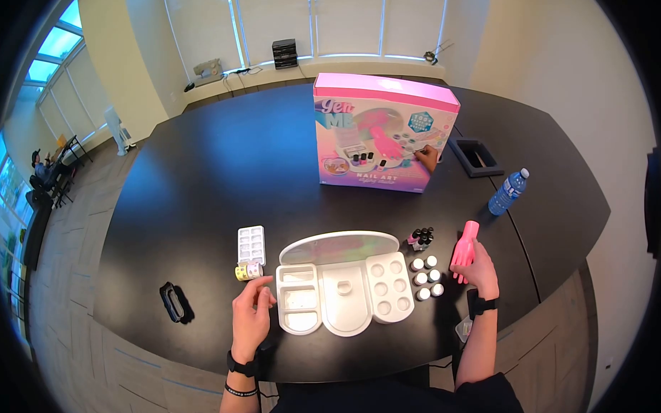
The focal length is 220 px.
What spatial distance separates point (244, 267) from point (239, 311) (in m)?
0.16

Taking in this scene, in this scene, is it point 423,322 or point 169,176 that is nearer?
point 423,322

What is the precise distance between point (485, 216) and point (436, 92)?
17.33 inches

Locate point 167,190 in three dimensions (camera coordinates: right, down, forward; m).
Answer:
(-1.829, -0.177, 1.978)

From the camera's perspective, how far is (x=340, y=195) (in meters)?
0.64

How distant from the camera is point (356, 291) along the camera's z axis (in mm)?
442

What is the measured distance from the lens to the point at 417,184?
0.59 meters

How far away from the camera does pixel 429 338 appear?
0.41 meters

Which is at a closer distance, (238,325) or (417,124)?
(238,325)

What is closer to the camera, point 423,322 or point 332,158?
point 423,322

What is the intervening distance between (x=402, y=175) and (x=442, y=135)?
16.4 centimetres

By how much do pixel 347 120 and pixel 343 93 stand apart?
0.214ft

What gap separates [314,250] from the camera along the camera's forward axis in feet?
1.61

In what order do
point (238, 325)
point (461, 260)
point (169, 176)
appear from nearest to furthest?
point (238, 325) < point (461, 260) < point (169, 176)

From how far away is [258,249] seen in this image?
525mm

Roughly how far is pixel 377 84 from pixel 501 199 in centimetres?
51.4

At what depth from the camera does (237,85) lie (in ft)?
6.75

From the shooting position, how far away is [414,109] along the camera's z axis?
396 mm

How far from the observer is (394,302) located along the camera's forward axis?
1.372 feet

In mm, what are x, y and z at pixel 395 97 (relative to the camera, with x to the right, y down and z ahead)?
(128, -214, 381)

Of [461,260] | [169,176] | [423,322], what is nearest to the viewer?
[423,322]

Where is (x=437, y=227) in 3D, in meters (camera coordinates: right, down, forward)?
(0.306, 0.062, 0.573)

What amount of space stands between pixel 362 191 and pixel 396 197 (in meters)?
0.10
